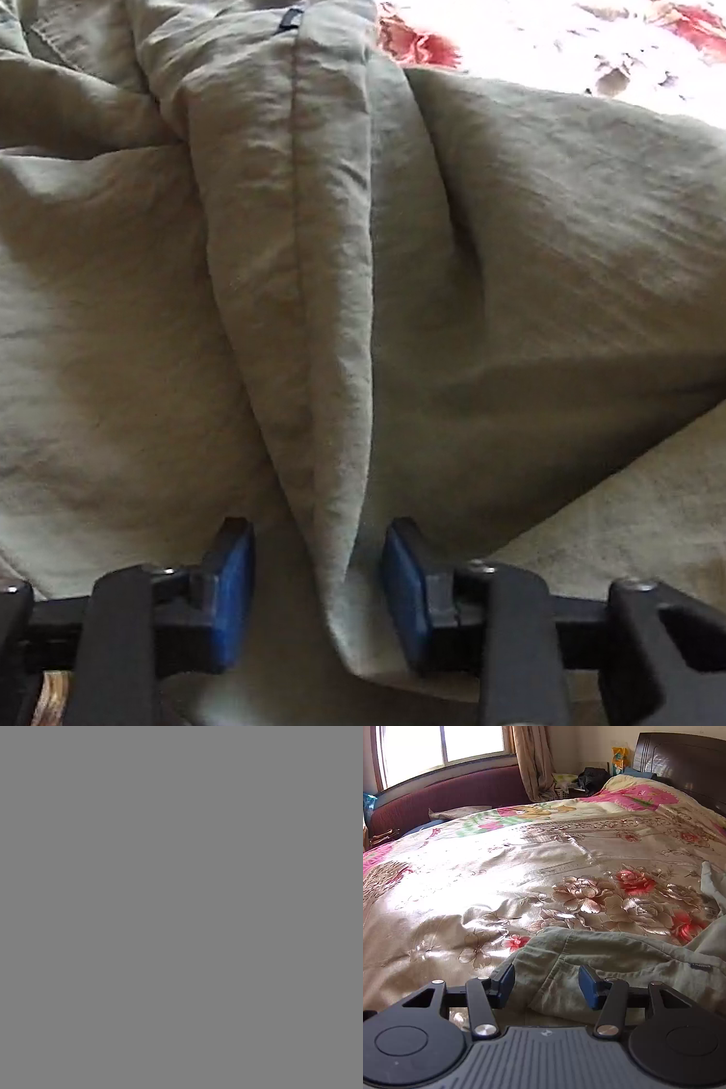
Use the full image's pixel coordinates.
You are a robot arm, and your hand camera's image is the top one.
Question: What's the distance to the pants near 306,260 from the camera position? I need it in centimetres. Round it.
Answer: Roughly 14 cm from the viewpoint.

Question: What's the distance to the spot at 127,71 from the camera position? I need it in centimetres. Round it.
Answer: Roughly 24 cm from the viewpoint.

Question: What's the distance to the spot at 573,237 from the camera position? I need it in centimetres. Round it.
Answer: Roughly 14 cm from the viewpoint.

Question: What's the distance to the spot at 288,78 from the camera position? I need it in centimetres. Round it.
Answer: Roughly 16 cm from the viewpoint.

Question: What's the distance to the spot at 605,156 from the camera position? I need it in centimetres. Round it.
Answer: Roughly 15 cm from the viewpoint.

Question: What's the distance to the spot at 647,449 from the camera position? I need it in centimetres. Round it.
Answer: Roughly 14 cm from the viewpoint.

